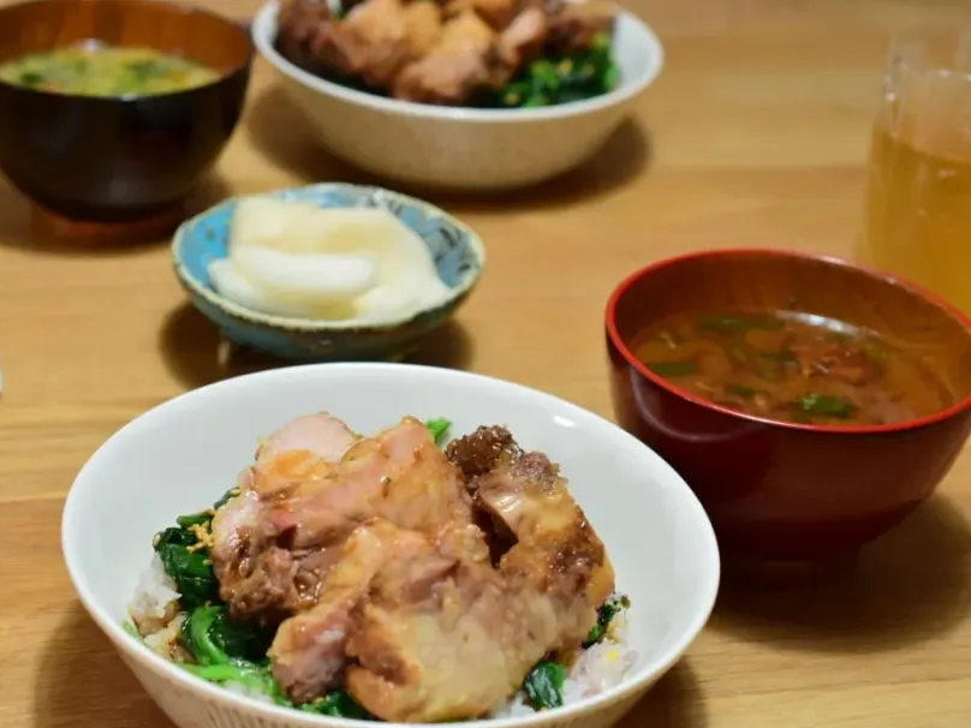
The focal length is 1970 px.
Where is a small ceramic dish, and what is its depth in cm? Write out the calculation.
Location: (329, 334)
Opposite edges: (183, 286), (481, 272)
Size in pixels = √((481 − 183)² + (286 − 272)²) = 298 px
Physical size ≈ 9.8 cm
Distance from the camera = focal length × physical size / size in pixels = 1970 × 9.8 / 298 = 64.8 cm
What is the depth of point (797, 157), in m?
0.879
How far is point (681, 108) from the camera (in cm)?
93.3
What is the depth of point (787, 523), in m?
0.547
